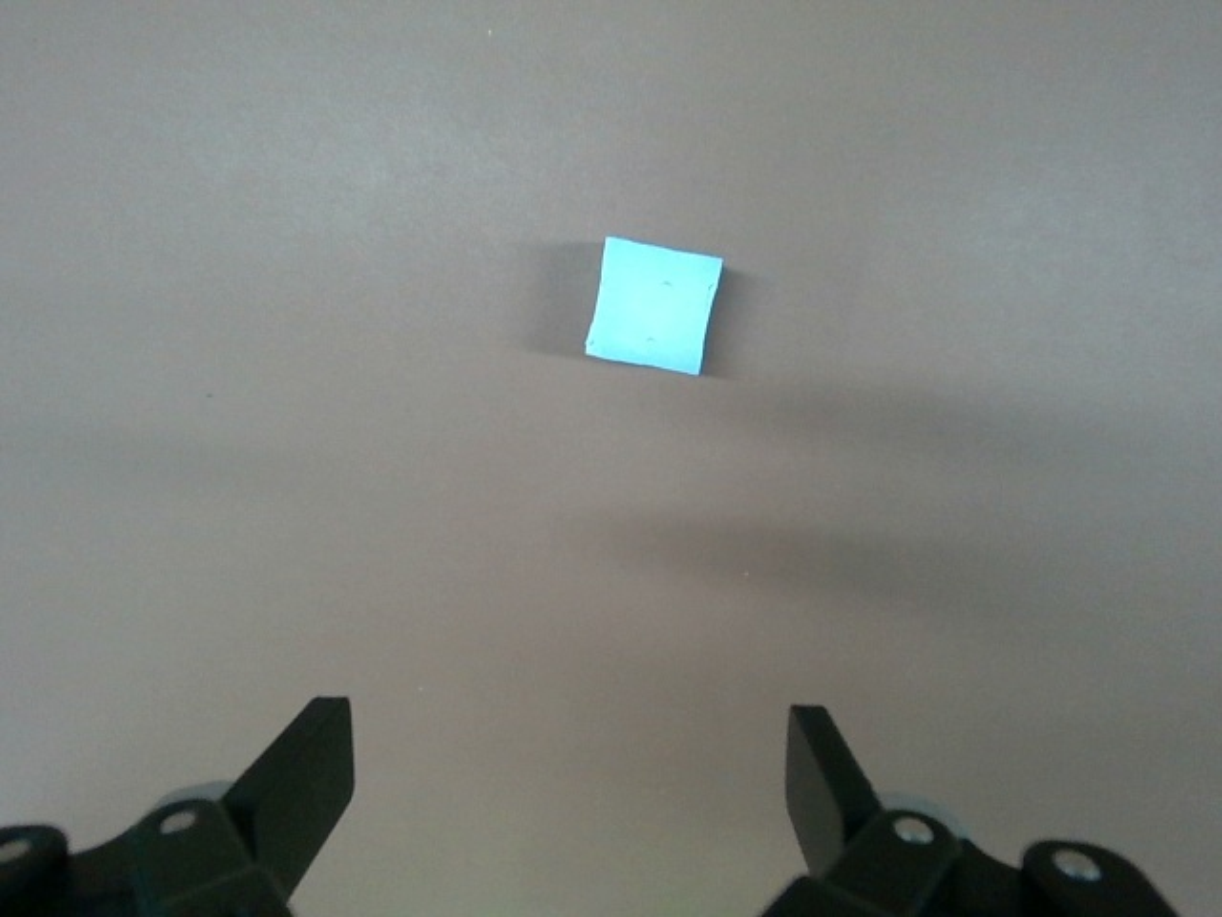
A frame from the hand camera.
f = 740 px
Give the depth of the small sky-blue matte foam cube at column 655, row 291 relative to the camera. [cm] 37.5 cm
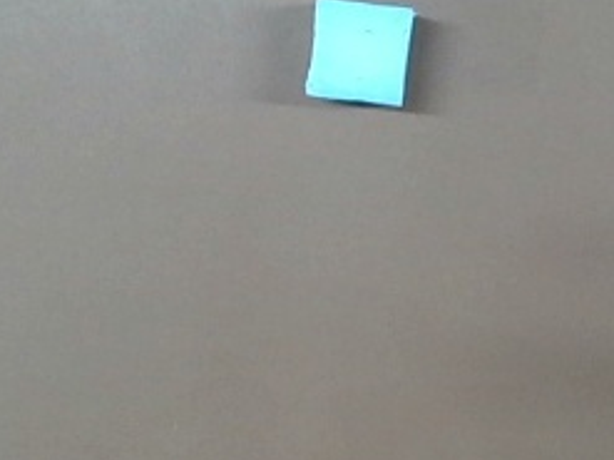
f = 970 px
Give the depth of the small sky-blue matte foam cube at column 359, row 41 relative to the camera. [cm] 59.1 cm
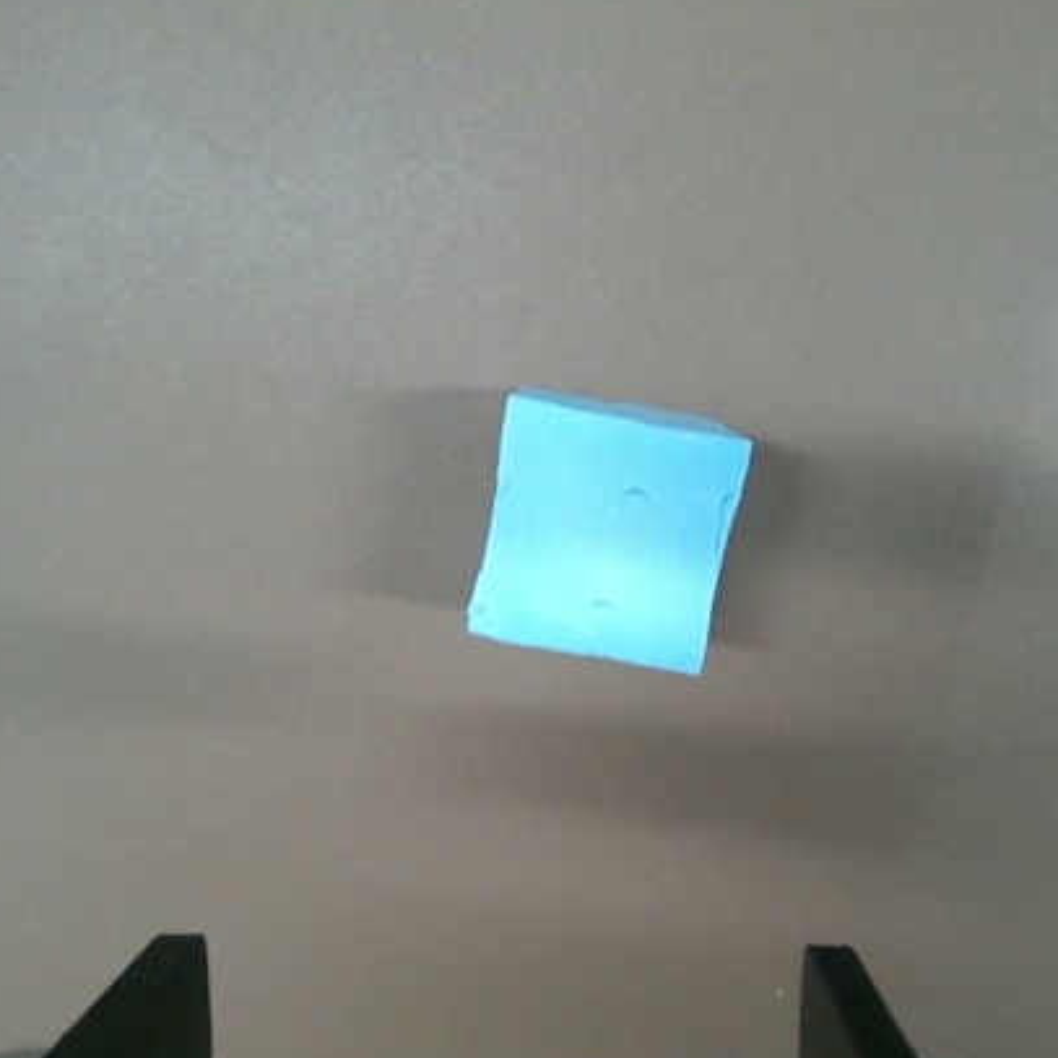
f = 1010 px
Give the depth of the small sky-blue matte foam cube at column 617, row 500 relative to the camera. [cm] 24.7 cm
